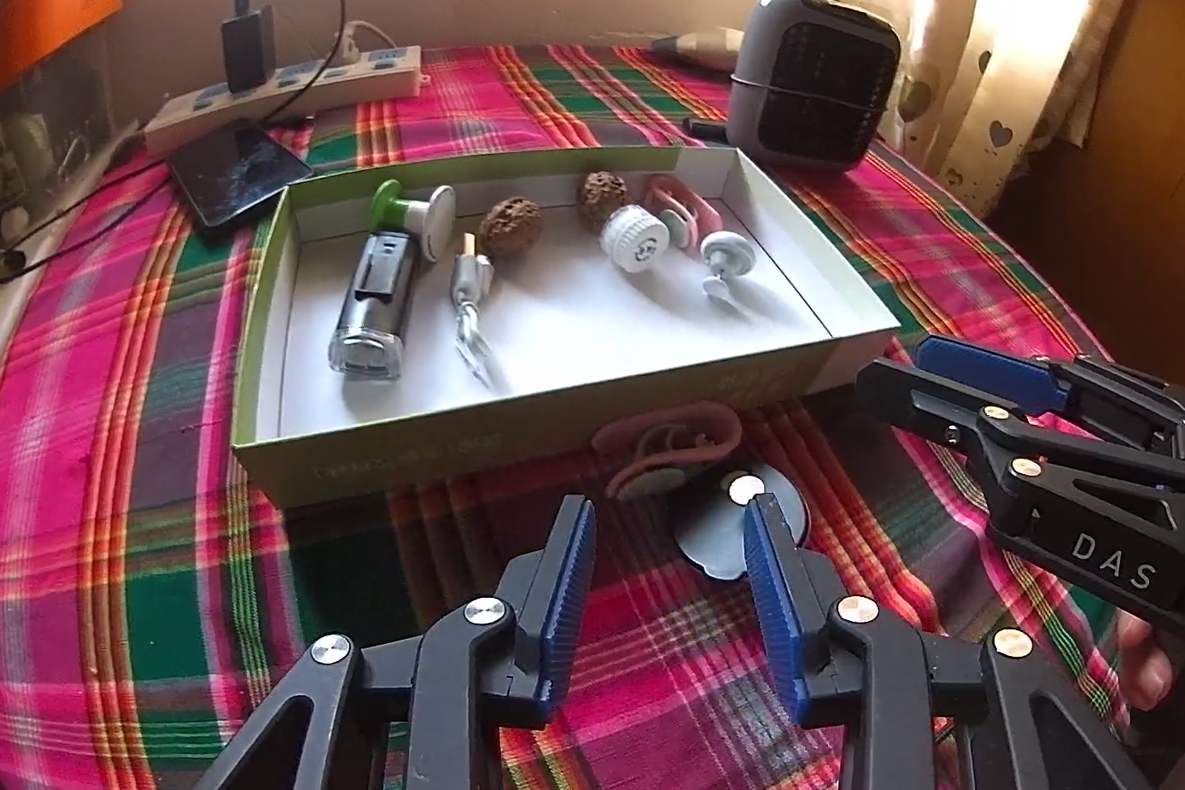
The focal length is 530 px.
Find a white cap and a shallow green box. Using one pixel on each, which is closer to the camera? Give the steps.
White cap: at (634, 235), depth ≈ 22.0 cm
Shallow green box: at (532, 431), depth ≈ 15.4 cm
Depths: 15.4 < 22.0
Closer to the camera: shallow green box
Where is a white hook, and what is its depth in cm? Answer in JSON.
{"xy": [727, 260], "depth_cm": 23.7}
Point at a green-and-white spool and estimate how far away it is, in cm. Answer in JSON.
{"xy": [417, 209], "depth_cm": 19.6}
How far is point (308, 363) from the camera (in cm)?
16.7
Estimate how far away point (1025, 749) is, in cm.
4.1
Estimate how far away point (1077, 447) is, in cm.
9.6
